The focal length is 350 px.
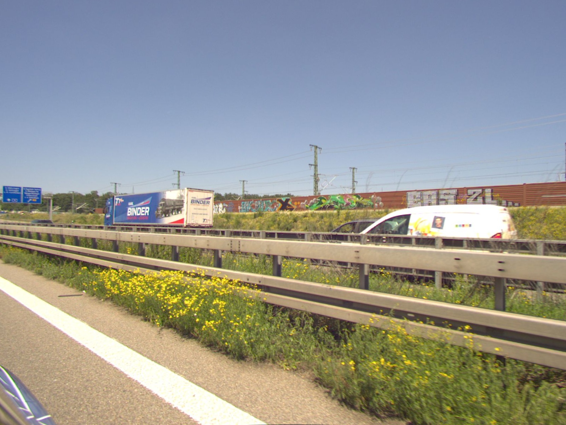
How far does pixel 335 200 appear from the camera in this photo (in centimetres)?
4499

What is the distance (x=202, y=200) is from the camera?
2624 centimetres

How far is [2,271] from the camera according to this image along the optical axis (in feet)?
33.5

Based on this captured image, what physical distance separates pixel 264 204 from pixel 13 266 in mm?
43349

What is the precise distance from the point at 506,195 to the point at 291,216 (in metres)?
24.8

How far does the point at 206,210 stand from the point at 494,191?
26.3m

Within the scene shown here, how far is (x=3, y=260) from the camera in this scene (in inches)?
466

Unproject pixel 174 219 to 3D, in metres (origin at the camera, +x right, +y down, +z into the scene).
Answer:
(-8.64, 0.56, 28.52)

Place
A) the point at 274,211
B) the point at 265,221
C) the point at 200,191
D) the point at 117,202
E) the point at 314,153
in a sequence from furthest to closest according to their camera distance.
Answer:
the point at 314,153 > the point at 274,211 > the point at 265,221 > the point at 117,202 > the point at 200,191

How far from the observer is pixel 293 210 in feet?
163

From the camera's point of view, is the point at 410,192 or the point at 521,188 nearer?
the point at 521,188

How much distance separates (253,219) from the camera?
172ft

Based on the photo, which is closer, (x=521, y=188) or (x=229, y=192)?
(x=229, y=192)

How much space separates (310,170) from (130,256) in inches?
1976

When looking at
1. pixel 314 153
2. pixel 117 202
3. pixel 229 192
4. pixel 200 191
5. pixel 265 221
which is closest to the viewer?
pixel 200 191

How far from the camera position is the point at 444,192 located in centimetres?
3567

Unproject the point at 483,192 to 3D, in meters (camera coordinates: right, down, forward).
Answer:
(19.20, -1.85, 33.14)

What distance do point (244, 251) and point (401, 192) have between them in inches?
997

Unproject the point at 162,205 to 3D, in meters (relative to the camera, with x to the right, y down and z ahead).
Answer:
(-10.09, -0.52, 29.92)

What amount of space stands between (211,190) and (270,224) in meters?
20.2

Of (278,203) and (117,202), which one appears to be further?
(278,203)

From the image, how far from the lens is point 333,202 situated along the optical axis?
4529 centimetres

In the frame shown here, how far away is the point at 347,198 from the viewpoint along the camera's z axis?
144 feet
